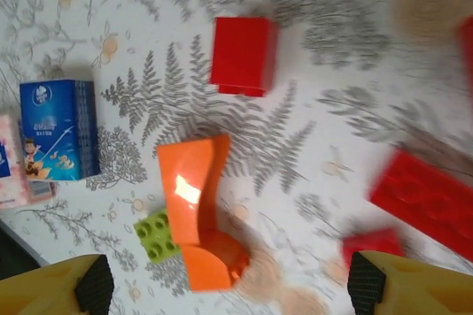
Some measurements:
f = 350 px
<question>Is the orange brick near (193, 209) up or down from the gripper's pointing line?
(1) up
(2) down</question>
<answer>(2)</answer>
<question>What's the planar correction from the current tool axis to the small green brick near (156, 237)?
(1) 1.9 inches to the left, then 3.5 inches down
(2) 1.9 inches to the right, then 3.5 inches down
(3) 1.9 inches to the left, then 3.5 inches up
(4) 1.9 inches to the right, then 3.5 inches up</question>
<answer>(1)</answer>
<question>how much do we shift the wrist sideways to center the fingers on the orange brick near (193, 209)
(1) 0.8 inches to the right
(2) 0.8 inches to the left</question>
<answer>(2)</answer>
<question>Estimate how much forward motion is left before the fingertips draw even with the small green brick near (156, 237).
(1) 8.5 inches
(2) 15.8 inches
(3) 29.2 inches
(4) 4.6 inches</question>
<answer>(4)</answer>
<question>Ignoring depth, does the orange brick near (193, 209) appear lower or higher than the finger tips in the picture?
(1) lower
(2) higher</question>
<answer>(2)</answer>
